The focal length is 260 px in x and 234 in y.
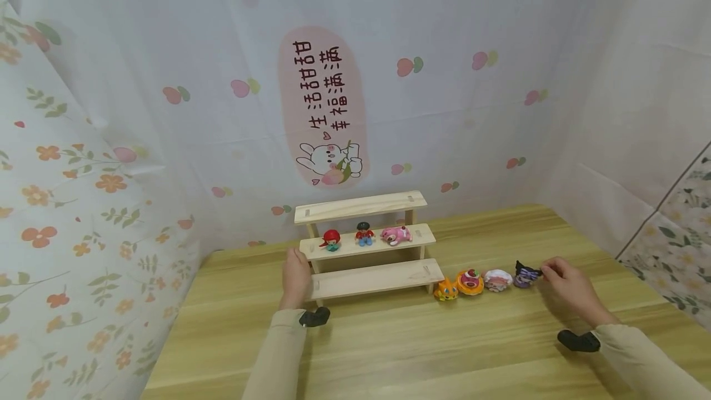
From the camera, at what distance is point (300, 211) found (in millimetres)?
603

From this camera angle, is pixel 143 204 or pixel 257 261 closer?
pixel 143 204

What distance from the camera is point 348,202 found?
0.614m

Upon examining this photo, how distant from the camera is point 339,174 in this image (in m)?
0.621

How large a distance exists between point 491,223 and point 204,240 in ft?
2.549

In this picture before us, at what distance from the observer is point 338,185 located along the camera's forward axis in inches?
25.29

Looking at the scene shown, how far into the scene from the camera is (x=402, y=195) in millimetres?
619

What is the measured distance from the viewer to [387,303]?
56.6 cm

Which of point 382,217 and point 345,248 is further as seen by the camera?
point 382,217

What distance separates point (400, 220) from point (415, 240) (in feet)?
0.660

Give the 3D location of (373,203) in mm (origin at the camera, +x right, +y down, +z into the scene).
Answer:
(49, 8, 603)

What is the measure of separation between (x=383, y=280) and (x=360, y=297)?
0.082 meters

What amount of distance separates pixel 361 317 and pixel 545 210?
61.3cm

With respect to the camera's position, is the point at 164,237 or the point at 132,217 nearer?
the point at 132,217

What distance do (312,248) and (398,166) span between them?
289 mm

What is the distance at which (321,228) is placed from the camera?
765 mm

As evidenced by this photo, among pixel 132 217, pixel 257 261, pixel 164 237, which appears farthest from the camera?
pixel 257 261

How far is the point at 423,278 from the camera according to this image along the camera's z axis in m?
0.547

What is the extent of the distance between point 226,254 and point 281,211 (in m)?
0.222

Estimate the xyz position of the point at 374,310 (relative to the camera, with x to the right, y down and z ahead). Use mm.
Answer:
(48, 258, 554)

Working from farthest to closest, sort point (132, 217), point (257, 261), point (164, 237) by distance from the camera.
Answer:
point (257, 261) > point (164, 237) > point (132, 217)

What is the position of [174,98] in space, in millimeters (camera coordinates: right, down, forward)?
(-323, -207, 475)

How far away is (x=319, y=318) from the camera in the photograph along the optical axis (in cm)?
47.9
